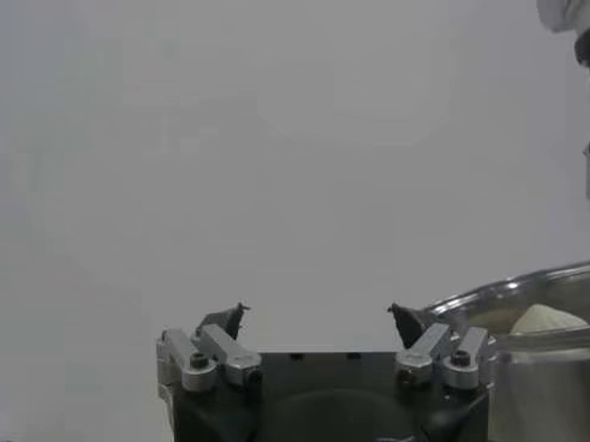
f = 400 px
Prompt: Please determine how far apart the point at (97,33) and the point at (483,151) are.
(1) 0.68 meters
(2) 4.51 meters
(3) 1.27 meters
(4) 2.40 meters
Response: 1

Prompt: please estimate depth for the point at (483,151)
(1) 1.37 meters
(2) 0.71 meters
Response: 2

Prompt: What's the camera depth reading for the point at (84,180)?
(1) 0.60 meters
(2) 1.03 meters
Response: 1

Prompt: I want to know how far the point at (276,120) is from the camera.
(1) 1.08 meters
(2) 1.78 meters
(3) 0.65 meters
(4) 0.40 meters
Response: 3

